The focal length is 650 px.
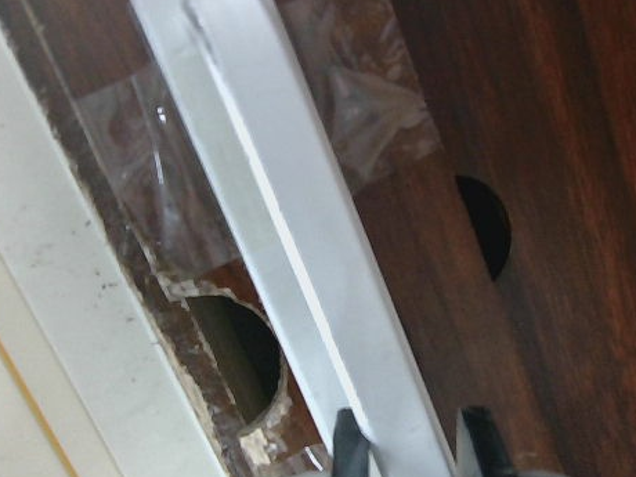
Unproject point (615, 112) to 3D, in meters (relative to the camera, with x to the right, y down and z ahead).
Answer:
(0.095, -0.040, 0.203)

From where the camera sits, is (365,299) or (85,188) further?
(85,188)

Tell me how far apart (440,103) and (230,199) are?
0.256ft

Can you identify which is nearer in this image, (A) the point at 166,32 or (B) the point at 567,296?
(A) the point at 166,32

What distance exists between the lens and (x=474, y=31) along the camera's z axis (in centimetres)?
19.4

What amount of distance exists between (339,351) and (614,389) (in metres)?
0.131

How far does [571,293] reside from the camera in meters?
0.206

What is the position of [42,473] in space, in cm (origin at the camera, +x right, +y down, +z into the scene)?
(-8.1, 6.9, 19.3)

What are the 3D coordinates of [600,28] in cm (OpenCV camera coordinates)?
(8.8, -6.6, 20.0)

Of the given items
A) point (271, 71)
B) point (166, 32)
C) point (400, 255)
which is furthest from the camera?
point (400, 255)

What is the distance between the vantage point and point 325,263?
0.416 ft

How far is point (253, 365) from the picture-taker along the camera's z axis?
0.193 m

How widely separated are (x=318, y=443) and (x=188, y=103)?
0.106 meters

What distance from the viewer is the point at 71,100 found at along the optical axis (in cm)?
17.9

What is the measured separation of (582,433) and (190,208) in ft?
0.492

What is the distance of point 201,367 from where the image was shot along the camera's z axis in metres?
0.190

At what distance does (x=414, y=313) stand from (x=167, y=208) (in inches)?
3.13

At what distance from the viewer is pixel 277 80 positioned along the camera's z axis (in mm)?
124

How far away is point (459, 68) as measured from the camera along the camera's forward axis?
0.638 feet

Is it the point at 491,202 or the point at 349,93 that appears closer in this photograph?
the point at 349,93

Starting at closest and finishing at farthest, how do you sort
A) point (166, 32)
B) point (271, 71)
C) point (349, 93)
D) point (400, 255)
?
1. point (271, 71)
2. point (166, 32)
3. point (349, 93)
4. point (400, 255)

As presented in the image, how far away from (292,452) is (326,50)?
0.381 ft

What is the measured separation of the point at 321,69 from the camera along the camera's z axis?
6.68 inches
